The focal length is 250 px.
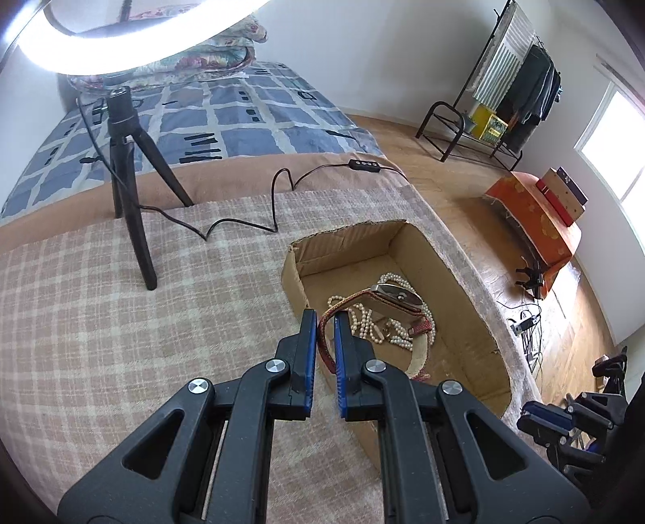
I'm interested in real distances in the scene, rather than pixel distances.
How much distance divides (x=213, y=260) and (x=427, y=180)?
51.32 inches

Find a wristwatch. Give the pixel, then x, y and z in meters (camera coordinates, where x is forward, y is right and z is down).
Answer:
(397,300), at (0.135, 0.042, 0.026)

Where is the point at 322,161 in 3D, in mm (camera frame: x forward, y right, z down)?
(441, -1, -173)

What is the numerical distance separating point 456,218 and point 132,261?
1288mm

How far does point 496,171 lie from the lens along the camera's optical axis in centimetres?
202.0

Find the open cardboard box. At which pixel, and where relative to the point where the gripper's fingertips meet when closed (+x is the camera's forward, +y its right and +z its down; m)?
(440, 290), offset (0.148, 0.143, 0.009)

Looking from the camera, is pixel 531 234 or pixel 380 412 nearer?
pixel 380 412

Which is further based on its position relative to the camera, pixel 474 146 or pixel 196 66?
pixel 474 146

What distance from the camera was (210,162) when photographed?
361 mm

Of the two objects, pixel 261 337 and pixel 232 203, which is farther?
pixel 232 203

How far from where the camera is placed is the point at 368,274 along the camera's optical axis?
30.7cm

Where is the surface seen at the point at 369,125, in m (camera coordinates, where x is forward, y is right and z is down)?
(1.540, 0.315, -0.893)

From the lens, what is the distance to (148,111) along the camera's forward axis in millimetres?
459

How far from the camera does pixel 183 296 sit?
0.229m

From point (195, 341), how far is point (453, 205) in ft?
4.358

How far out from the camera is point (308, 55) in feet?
3.630

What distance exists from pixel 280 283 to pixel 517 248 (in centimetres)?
154.9

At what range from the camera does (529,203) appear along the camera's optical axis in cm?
110.1

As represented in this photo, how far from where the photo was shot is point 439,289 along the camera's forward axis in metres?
0.280
